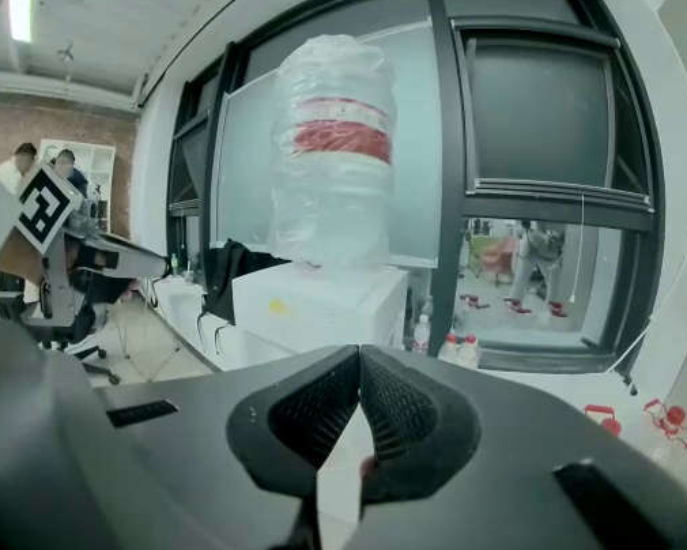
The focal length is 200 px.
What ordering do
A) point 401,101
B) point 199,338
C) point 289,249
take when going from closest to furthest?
point 289,249 < point 401,101 < point 199,338

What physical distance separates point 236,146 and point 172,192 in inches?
49.30

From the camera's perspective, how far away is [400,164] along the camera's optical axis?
755mm

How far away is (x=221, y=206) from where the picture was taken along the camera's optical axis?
1428 millimetres

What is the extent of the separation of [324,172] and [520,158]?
0.776m

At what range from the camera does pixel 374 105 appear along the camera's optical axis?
0.279m

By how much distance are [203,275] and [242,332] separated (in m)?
1.440

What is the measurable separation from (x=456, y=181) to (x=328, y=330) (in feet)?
2.200

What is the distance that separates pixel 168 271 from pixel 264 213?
1.495 m

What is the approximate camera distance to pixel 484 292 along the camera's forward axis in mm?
758

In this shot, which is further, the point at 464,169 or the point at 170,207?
the point at 170,207

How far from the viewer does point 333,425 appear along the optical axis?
88 mm

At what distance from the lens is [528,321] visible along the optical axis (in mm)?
693

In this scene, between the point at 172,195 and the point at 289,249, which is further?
the point at 172,195

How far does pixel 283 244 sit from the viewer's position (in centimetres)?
34.7

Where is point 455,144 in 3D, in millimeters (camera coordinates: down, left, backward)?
(-463, -404, -591)

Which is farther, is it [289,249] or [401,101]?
[401,101]

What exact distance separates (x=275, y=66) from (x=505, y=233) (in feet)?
5.982

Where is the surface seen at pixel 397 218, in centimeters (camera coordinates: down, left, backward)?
(-23.3, -22.6, -81.3)

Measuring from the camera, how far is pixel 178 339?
143.7 centimetres

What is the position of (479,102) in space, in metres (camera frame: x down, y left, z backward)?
(-0.665, -0.534, -0.538)

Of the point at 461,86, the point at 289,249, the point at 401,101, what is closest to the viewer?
the point at 289,249

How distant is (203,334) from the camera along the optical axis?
1153 mm
